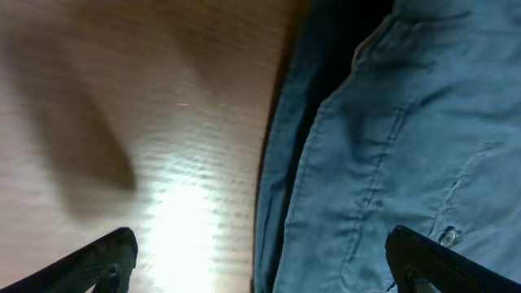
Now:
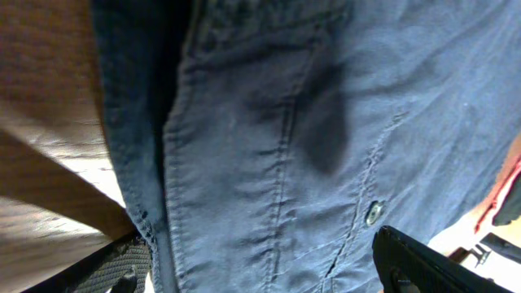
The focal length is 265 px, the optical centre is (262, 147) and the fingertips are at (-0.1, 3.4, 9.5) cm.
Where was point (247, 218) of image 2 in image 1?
[347, 193]
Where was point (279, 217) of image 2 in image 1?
[370, 202]
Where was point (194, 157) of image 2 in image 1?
[329, 131]
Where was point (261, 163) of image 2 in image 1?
[370, 150]
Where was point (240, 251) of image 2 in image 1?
[332, 223]
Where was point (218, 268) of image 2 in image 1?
[312, 231]
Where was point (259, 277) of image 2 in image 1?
[340, 252]
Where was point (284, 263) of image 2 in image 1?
[363, 247]
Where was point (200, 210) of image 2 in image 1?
[318, 174]
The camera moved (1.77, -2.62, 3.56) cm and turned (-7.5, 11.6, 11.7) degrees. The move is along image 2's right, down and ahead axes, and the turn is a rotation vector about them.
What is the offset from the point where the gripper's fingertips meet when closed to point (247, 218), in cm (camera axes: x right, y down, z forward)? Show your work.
Same point in image 1: (347, 193)
Lens distortion: small
With the camera's turn undone = (347, 193) rotated by (7.5, -11.6, -11.7) degrees = (294, 145)
Parallax in y = 145 - 218 = -73 px
Pixels from centre = 145 - 147 = -2 px
Depth = (focal length * move down - pixels from centre * move ahead) / parallax = (265 * (-2.62) - (-2) * 3.56) / (-73) = (-694.3 - (-7.12)) / (-73) = -687.18 / (-73) = 9.4 cm
Right of the camera = (x - centre x) * depth / focal length = (247 - 262) * 9.4 / 265 = -0.5 cm
Down from the camera = (y - centre y) * depth / focal length = (218 - 147) * 9.4 / 265 = 2.5 cm
Offset = (right, down, depth) - fingertips = (-0.5, 2.5, 9.4) - (-0.1, 3.4, 9.5) = (-0.4, -0.9, -0.1) cm
Is that point where the fingertips would close? yes
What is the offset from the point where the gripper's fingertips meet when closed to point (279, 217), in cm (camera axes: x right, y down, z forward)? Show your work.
Same point in image 1: (370, 202)
Lens distortion: small
With the camera's turn undone = (370, 202) rotated by (7.5, -11.6, -11.7) degrees = (315, 148)
Parallax in y = 148 - 217 = -69 px
Pixels from centre = 148 - 147 = 1 px
Depth = (focal length * move down - pixels from centre * move ahead) / parallax = (265 * (-2.62) - 1 * 3.56) / (-69) = (-694.3 - 3.56) / (-69) = -697.86 / (-69) = 10.1 cm
Right of the camera = (x - centre x) * depth / focal length = (279 - 262) * 10.1 / 265 = 0.6 cm
Down from the camera = (y - centre y) * depth / focal length = (217 - 147) * 10.1 / 265 = 2.7 cm
Offset = (right, down, depth) - fingertips = (0.6, 2.7, 10.1) - (-0.1, 3.4, 9.5) = (0.7, -0.7, 0.6) cm
Is that point where the fingertips would close? maybe
